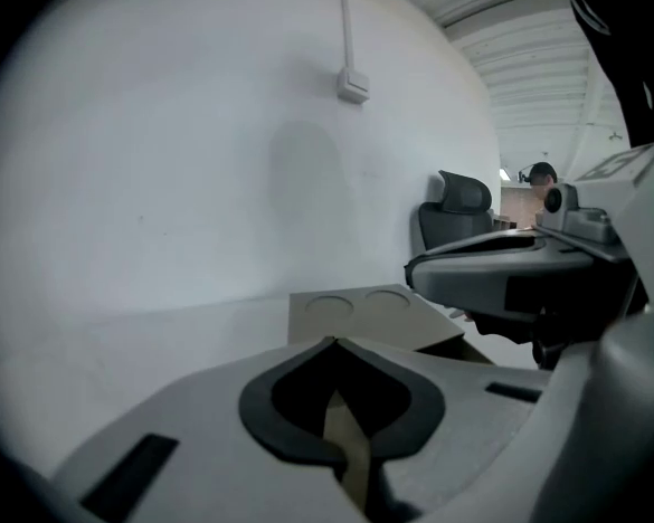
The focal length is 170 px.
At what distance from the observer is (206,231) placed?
0.318 meters

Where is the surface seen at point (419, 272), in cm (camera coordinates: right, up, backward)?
(5.3, -0.6, -8.8)

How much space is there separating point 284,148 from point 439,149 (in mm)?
716

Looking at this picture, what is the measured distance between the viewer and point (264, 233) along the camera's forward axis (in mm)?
373

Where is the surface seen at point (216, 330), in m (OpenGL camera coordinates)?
(-0.210, -0.130, -0.278)

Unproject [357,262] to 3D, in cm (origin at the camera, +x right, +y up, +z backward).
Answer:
(9.2, -0.2, -50.4)

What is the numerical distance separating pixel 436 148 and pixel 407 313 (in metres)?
0.773

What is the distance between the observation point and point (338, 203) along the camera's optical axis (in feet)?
1.443

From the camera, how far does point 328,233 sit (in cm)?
44.4

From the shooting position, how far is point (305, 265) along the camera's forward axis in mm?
432

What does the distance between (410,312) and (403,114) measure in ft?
2.255

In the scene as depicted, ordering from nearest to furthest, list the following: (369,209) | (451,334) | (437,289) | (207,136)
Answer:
(437,289)
(451,334)
(207,136)
(369,209)

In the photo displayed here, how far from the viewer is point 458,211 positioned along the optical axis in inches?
23.94

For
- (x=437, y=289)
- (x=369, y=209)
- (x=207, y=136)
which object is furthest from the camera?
(x=369, y=209)

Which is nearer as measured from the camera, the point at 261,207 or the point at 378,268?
the point at 261,207

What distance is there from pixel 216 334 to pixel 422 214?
691 millimetres

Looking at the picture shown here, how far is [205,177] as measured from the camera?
29.3 cm

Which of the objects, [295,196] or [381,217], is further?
[381,217]

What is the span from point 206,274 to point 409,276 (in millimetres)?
398

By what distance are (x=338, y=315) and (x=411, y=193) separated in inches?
21.40

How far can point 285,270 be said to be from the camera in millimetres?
411

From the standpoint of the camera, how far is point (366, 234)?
1.643 ft

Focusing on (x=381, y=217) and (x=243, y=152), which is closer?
(x=243, y=152)
